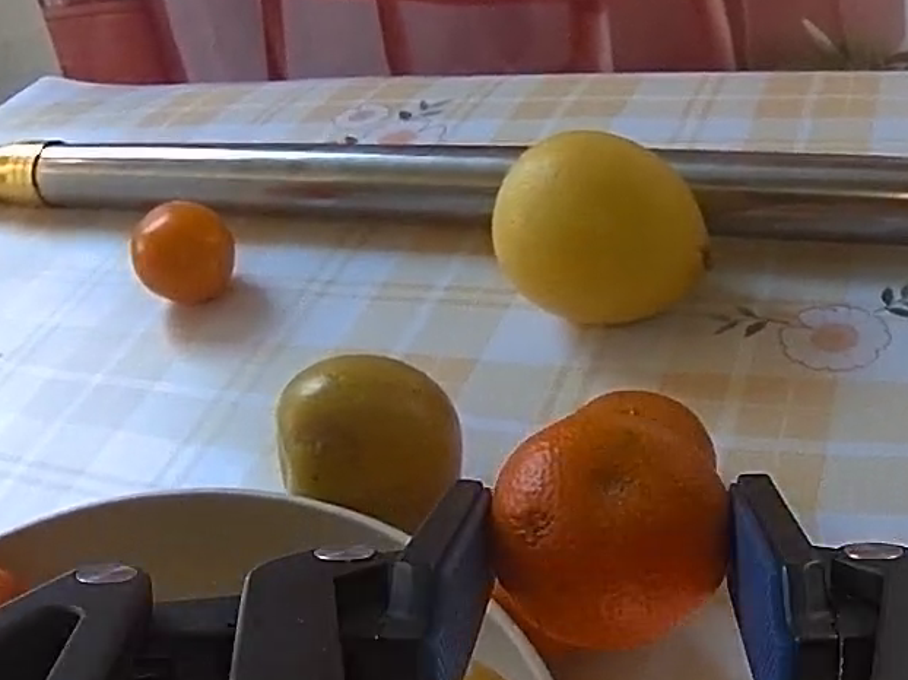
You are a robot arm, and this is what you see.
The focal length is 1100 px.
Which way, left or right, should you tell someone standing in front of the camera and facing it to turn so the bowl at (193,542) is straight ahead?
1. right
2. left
1
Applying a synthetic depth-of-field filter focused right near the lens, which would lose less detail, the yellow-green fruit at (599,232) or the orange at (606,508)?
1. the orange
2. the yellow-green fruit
1
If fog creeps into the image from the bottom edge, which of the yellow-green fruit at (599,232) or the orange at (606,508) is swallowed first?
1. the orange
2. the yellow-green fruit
1
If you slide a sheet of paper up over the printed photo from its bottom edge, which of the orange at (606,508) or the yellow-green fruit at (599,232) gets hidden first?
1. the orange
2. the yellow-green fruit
1
